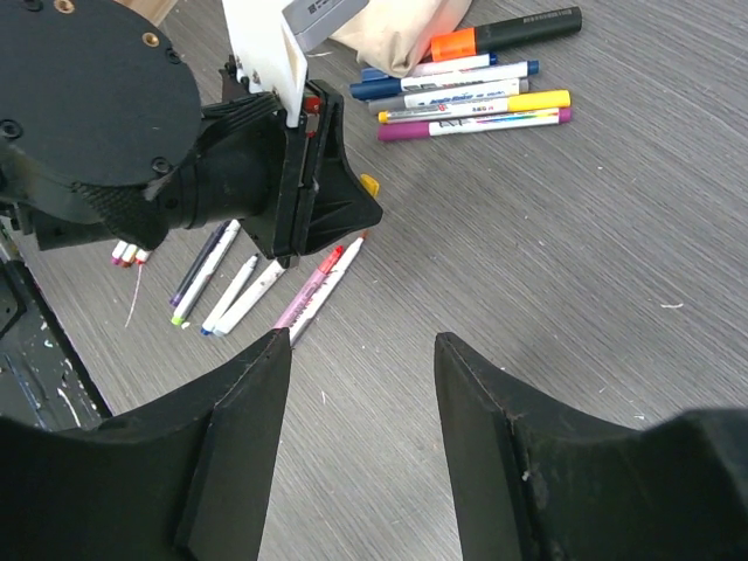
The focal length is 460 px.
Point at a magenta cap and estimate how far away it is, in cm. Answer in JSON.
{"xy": [401, 131], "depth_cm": 35.7}
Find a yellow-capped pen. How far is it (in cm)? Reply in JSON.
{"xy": [556, 98], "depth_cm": 31.8}
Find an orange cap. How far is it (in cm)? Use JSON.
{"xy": [452, 46], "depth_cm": 34.1}
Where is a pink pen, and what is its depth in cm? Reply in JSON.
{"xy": [320, 274], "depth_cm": 36.6}
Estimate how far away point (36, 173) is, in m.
0.131
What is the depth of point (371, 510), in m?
0.333
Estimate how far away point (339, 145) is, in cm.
24.9
